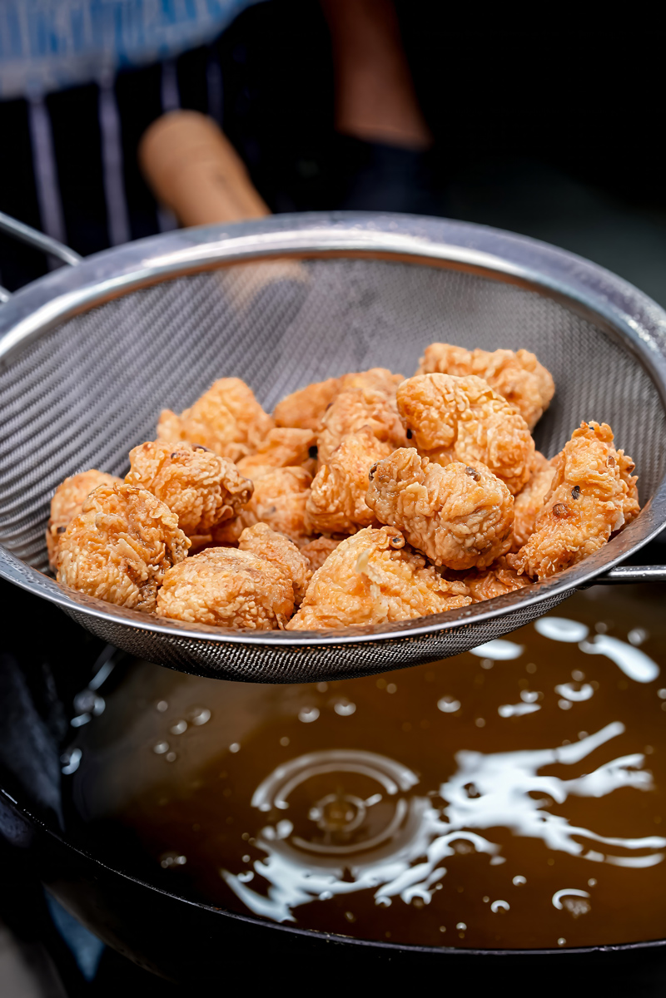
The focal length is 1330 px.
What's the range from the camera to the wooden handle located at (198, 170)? 70.1 centimeters
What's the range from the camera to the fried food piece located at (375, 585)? 42.1 centimeters
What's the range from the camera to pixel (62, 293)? 52.0 centimeters
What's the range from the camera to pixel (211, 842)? 47.6 centimeters
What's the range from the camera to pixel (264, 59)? 82.9 centimeters
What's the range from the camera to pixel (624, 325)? 49.8 centimeters
